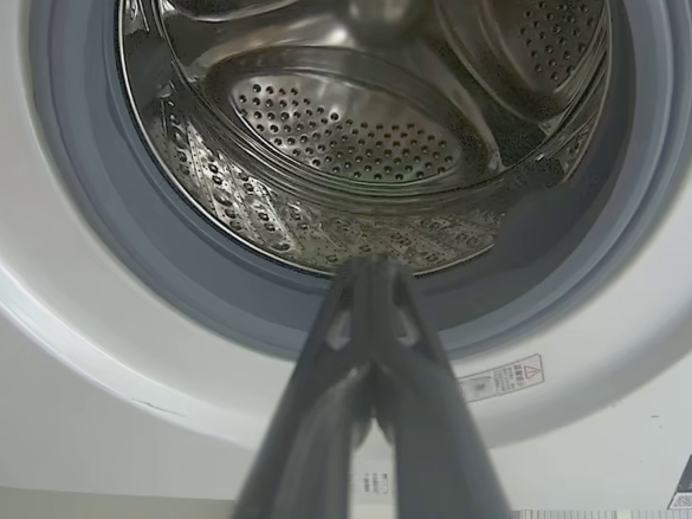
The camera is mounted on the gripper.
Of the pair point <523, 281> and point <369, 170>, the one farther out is point <369, 170>.
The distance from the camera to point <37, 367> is 41.1 centimeters.
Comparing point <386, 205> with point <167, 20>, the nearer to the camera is point <167, 20>.
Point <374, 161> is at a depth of 74.4 centimeters.
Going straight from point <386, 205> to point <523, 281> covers 42.0 centimeters.
